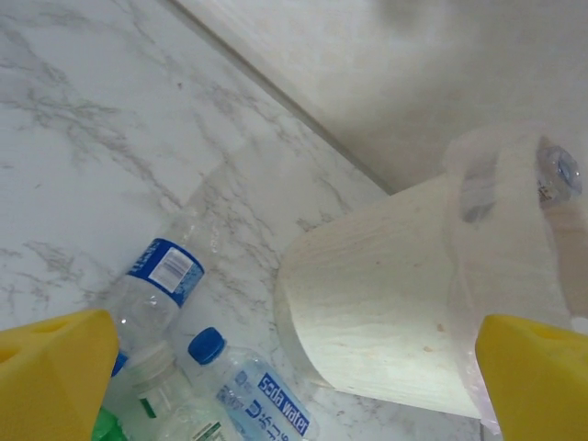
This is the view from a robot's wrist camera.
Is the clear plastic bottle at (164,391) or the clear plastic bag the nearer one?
the clear plastic bag

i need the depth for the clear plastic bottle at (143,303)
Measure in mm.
approx. 290 millimeters

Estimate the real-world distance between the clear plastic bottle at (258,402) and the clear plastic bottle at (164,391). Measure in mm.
approx. 87 millimeters

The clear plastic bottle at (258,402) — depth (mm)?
approx. 330 millimeters

